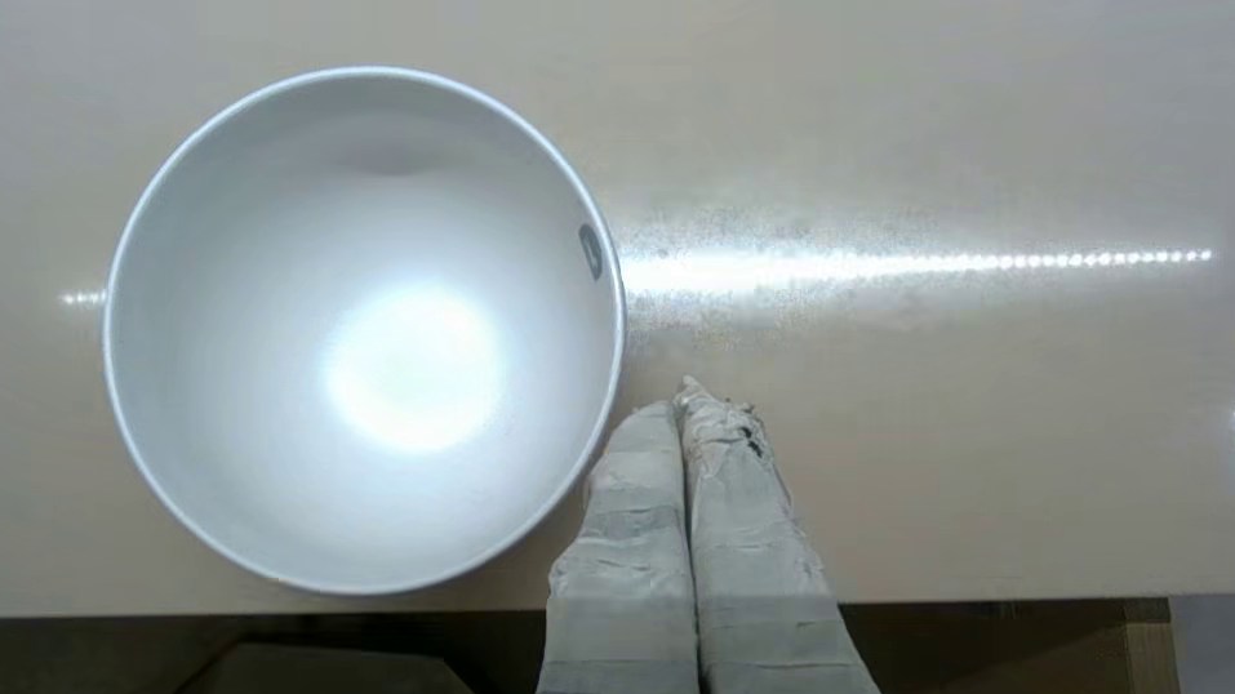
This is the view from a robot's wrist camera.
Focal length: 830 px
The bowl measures 0.113 m across.
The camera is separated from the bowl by 0.229 m.
